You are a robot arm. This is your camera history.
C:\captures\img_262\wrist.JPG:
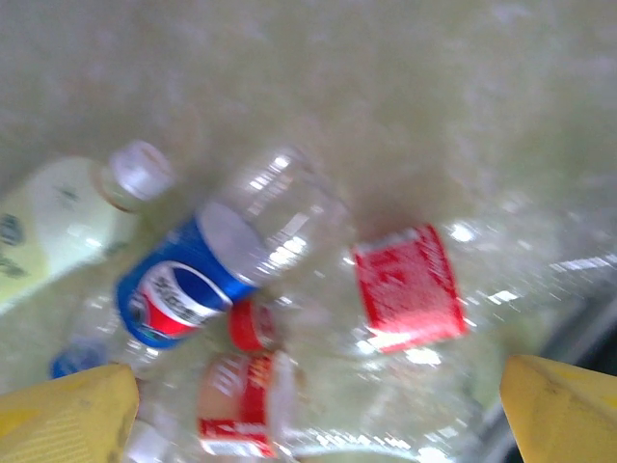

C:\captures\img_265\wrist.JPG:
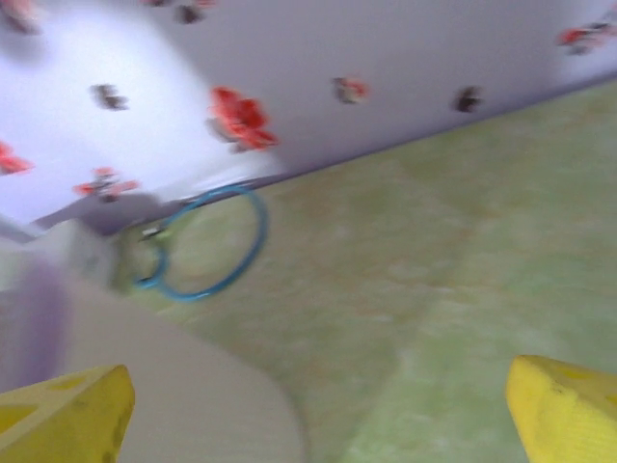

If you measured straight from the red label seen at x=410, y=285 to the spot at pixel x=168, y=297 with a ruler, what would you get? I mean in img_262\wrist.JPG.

13.0 cm.

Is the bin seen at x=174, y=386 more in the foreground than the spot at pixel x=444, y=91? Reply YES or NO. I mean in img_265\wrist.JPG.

YES.

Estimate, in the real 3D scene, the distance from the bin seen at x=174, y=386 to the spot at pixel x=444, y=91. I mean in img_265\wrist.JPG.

43.2 cm.

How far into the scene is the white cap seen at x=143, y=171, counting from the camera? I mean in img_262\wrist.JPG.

20.5 cm.

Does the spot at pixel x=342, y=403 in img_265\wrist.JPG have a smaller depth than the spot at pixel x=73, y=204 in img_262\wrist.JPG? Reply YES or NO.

NO.

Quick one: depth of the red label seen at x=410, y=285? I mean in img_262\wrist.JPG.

18.3 cm.

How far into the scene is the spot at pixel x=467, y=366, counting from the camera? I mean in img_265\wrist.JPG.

34.3 cm.

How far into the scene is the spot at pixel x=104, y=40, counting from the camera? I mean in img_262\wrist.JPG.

23.5 cm.

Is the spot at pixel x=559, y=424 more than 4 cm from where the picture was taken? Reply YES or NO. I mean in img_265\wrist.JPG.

YES.

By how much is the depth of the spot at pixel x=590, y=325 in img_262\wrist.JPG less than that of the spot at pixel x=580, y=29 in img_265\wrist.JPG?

15.6 cm.

